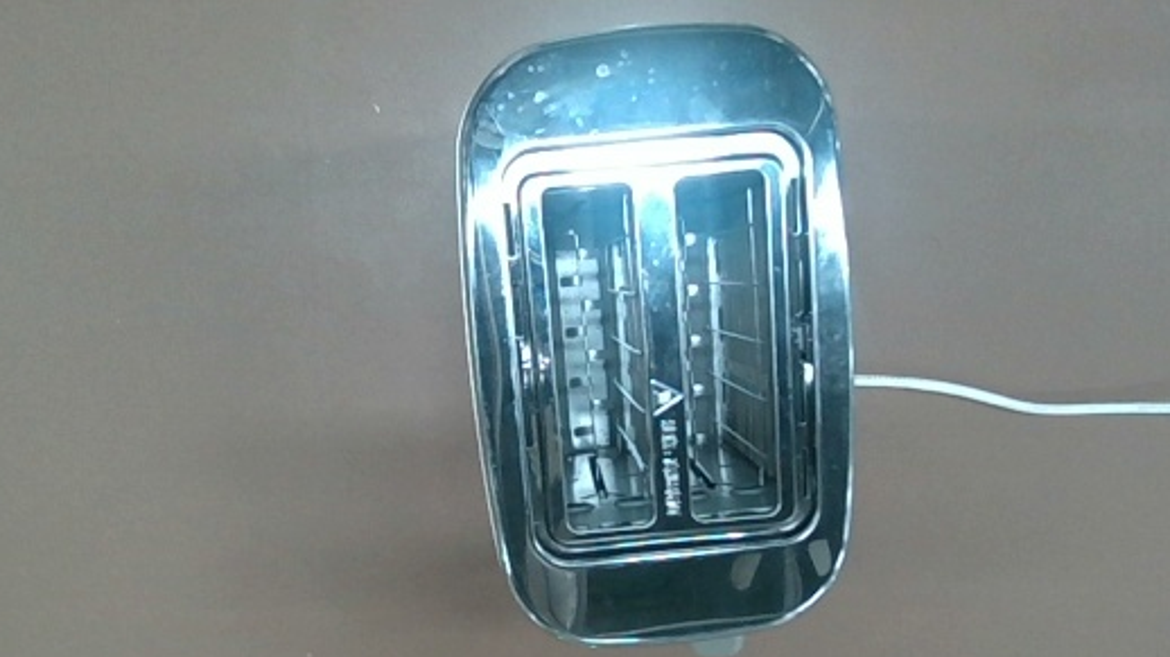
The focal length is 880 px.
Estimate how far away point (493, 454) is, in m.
0.36
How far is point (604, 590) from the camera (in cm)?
36.4
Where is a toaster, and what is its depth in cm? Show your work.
Pixel: (653, 418)
Edges: (635, 30), (686, 638)
Span in pixels = √((686 − 635)² + (638 − 30)²) = 610 px
Actual span ≈ 24.4 cm
Depth = focal length × actual span / span in pixels = 880 × 24.4 / 610 = 35.2 cm
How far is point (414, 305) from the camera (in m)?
0.53
